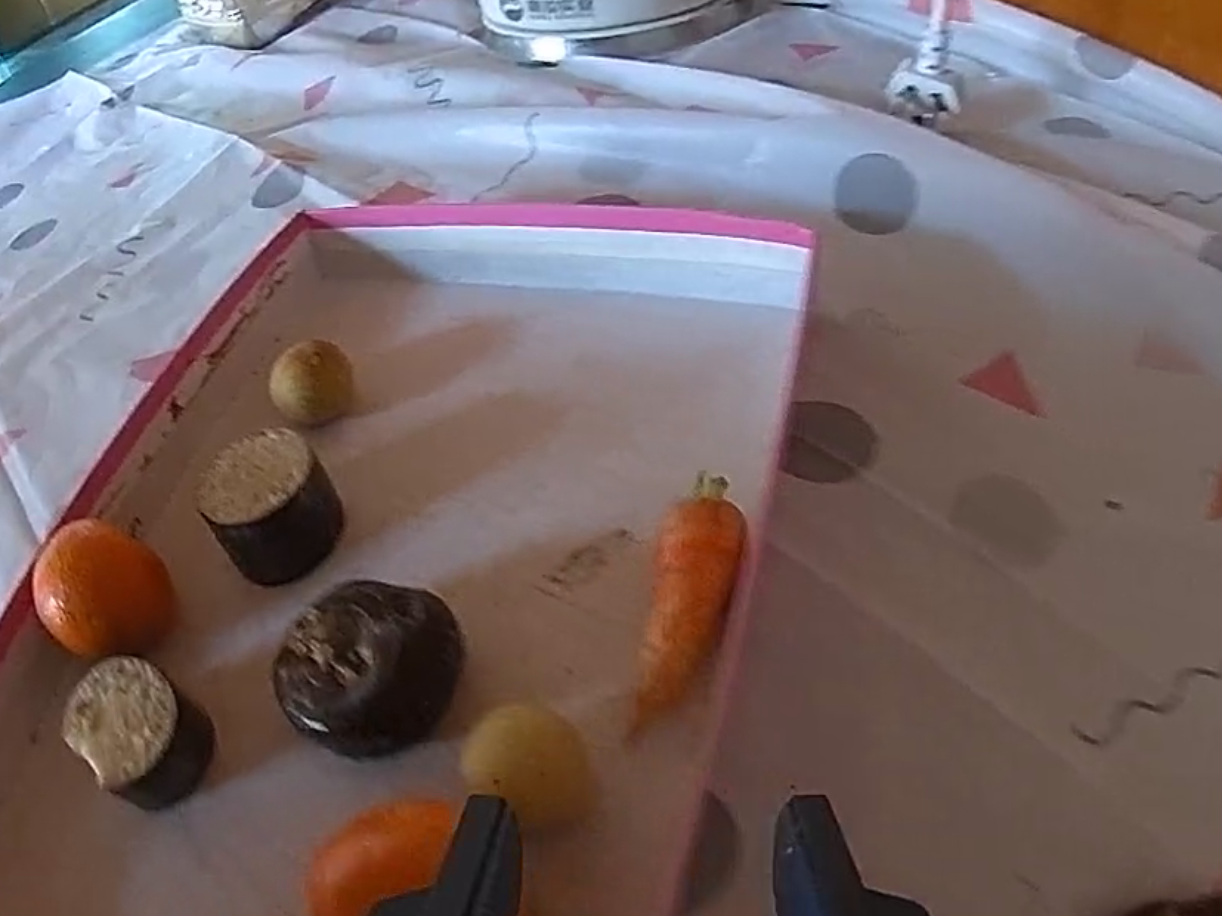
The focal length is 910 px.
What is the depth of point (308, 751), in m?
0.204
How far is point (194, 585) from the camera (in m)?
0.236
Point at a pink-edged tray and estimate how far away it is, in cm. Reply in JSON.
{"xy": [554, 370], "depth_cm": 26.9}
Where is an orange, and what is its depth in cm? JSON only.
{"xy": [102, 590], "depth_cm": 20.0}
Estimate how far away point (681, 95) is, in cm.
35.1
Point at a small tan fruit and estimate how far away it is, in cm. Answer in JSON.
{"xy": [529, 757], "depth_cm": 17.6}
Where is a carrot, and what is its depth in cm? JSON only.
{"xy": [702, 537], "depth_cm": 20.6}
